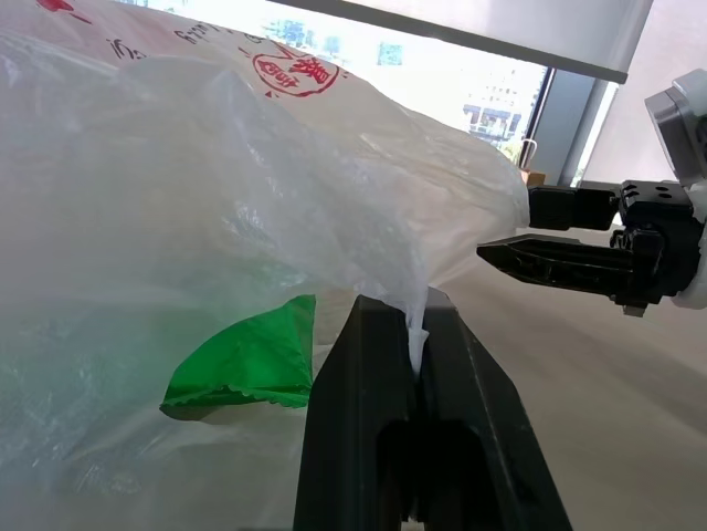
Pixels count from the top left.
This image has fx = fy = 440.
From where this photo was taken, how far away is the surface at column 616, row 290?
About 22.3 centimetres.
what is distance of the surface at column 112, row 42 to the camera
It's 15.4 centimetres away.
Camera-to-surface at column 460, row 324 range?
Its depth is about 7.3 centimetres.
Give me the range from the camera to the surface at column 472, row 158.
Maybe 22.2 centimetres.
